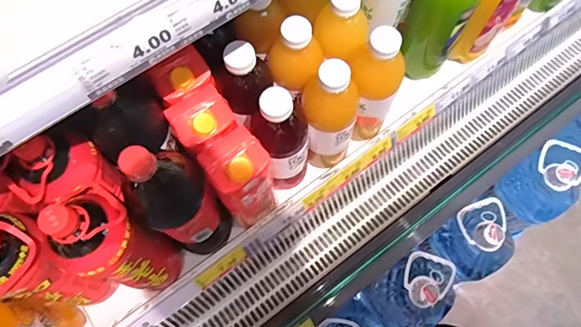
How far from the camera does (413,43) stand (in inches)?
29.98

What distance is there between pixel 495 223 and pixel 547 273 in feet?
1.272

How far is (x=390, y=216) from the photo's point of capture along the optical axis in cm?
94.6

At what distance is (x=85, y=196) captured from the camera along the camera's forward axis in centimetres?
46.2

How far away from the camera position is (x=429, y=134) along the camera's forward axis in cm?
93.9

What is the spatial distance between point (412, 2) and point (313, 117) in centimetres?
28.5

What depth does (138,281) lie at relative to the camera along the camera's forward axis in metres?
0.559

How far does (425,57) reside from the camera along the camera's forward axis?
768 millimetres

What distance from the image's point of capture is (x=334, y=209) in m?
0.940

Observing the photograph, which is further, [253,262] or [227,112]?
[253,262]

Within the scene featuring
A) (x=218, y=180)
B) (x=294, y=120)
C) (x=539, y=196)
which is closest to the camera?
(x=218, y=180)

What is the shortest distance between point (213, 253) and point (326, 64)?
0.346 meters

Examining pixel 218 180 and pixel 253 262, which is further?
pixel 253 262

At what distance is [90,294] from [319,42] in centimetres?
47.5

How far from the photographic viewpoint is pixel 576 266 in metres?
1.035

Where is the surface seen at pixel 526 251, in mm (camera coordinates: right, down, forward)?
(581, 217, 1052)

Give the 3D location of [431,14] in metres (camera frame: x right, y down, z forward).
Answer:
(0.232, -0.246, 0.701)

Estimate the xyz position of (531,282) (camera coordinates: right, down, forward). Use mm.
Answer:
(582, 288, 1030)

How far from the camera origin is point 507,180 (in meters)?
0.917

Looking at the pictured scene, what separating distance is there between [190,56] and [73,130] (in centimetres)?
16.7

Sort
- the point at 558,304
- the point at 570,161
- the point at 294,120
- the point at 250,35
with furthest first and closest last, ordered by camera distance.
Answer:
1. the point at 558,304
2. the point at 570,161
3. the point at 250,35
4. the point at 294,120

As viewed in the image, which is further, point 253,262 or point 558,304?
point 558,304

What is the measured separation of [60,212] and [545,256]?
1074mm
